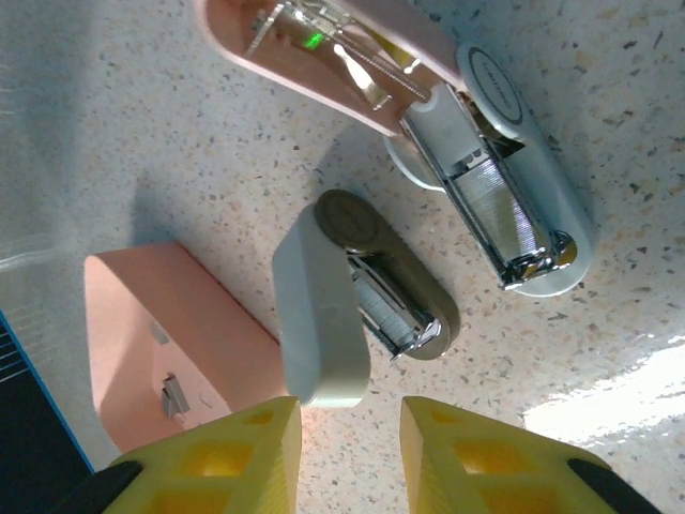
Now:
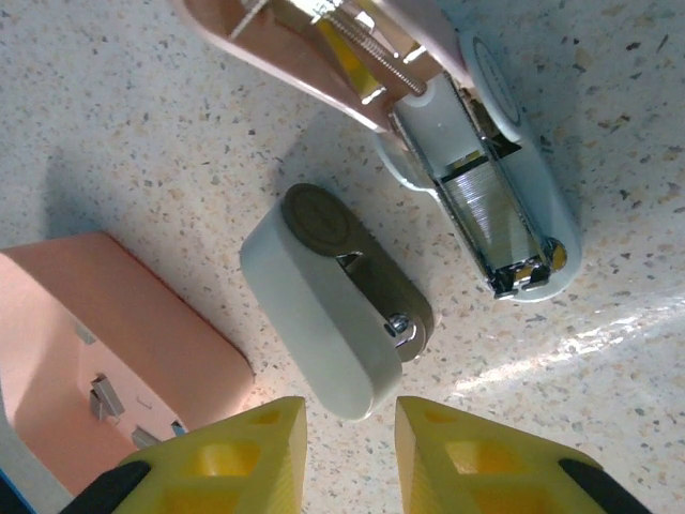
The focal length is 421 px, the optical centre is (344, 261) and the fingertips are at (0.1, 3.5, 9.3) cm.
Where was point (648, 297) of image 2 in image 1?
[669, 292]
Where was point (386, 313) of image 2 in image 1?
[411, 309]
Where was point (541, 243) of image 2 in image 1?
[548, 236]
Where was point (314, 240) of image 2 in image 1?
[342, 238]
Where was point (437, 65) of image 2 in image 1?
[434, 74]
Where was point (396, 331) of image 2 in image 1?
[422, 328]
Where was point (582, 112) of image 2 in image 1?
[587, 111]
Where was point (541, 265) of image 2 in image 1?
[551, 258]
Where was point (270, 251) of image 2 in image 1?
[291, 246]
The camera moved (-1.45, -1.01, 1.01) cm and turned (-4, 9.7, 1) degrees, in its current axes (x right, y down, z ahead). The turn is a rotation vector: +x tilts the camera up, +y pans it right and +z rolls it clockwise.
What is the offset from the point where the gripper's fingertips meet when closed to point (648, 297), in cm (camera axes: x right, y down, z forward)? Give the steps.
Match in image 1: (669, 292)
Lens distortion: small
Without the rotation = (669, 292) rotated by (4, -9.7, -1) degrees = (567, 256)
Parallax in x = 567 - 648 = -81 px
Pixels from centre = 567 - 344 = 223 px
Depth = (focal length * move right - pixels from centre * move ahead) / parallax = (421 * (-1.45) - 223 * 1.01) / (-81) = (-610.45 - 225.23) / (-81) = -835.68 / (-81) = 10.3 cm
Right of the camera ≈ 7.6 cm
Down from the camera ≈ 0.9 cm
From the fingertips = (right, down, depth) - fingertips = (7.6, 0.9, 10.3) - (0.1, 3.5, 9.3) = (7.5, -2.6, 1.0) cm
Between the fingers? no
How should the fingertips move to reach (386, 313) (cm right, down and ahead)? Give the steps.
Match in image 1: (411, 309)
Lens distortion: small
Without the rotation = (411, 309) rotated by (4, -9.7, -1) degrees = (340, 278)
Parallax in x = 340 - 386 = -46 px
Pixels from centre = 340 - 344 = -4 px
Depth = (focal length * move right - pixels from centre * move ahead) / parallax = (421 * (-1.45) - (-4) * 1.01) / (-46) = (-610.45 - (-4.04)) / (-46) = -606.41 / (-46) = 13.2 cm
Right of the camera = (x - centre x) * depth / focal length = (386 - 344) * 13.2 / 421 = 1.3 cm
Down from the camera = (y - centre y) * depth / focal length = (313 - 261) * 13.2 / 421 = 1.6 cm
From the fingertips = (right, down, depth) - fingertips = (1.3, 1.6, 13.2) - (0.1, 3.5, 9.3) = (1.2, -1.9, 3.9) cm
Between the fingers? no
